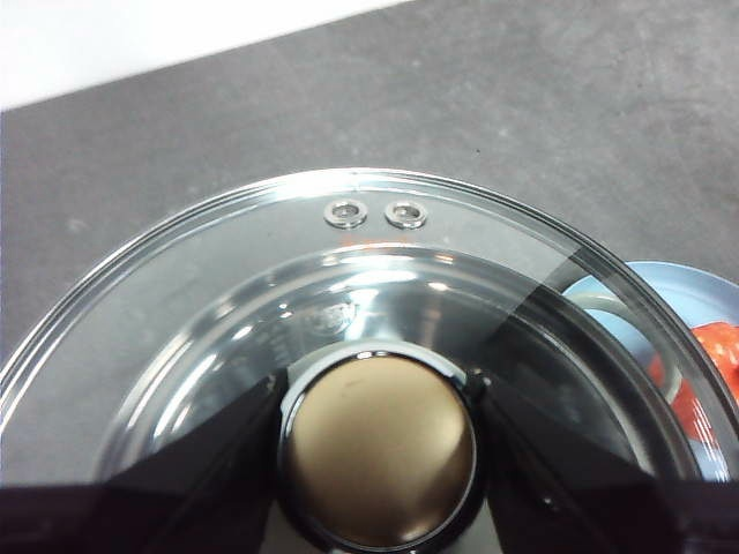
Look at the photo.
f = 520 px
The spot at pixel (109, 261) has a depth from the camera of 16.7 cm.
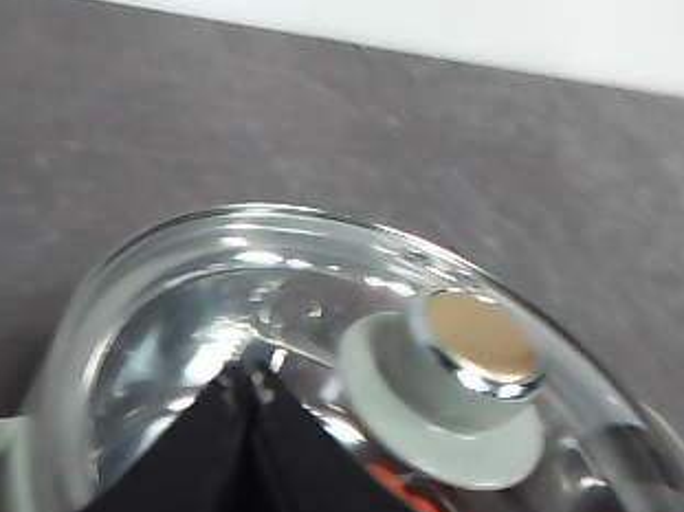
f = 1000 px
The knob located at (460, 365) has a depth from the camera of 29.4 cm.
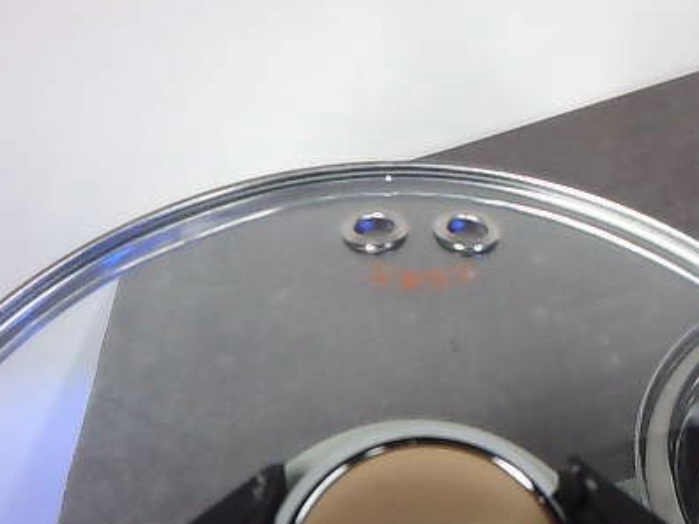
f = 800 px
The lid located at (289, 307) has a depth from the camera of 73.7 cm.
